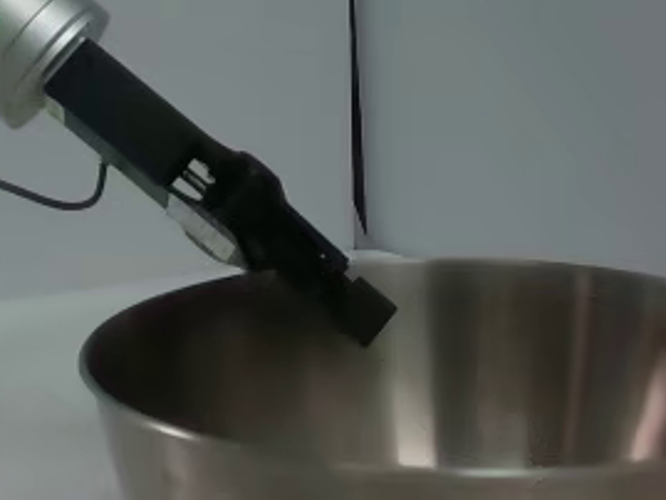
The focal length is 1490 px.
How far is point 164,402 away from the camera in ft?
1.666

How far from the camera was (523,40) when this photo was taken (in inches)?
35.02

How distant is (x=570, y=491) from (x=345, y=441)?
187 mm

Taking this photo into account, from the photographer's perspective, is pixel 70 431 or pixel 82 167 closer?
pixel 70 431

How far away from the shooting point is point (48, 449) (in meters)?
0.654

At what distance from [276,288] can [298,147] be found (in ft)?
1.579

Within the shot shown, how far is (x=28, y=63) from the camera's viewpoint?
518 millimetres

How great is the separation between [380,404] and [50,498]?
0.462 ft

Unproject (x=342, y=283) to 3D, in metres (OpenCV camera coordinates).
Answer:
(0.003, 0.012, 0.536)

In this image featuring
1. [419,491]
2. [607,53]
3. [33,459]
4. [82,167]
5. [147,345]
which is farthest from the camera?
[82,167]

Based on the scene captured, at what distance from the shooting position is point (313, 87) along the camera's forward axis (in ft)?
3.353

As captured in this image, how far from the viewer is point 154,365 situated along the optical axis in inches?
20.07

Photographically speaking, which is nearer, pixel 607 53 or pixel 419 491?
pixel 419 491

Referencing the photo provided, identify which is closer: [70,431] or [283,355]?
[283,355]

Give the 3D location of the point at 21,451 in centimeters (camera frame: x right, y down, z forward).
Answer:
(-13.5, 8.8, 65.0)

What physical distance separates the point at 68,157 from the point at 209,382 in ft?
1.443

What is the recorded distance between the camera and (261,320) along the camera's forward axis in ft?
1.798

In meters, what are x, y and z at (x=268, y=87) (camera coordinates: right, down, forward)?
(-0.043, -0.109, 1.004)

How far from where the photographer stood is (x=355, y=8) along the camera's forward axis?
3.392 ft

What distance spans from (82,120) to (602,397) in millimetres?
203

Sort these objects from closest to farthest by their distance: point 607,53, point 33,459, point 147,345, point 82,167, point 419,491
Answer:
point 419,491 < point 147,345 < point 33,459 < point 607,53 < point 82,167

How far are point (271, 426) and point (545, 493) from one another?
18.3cm

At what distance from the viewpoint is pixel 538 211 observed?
901 mm
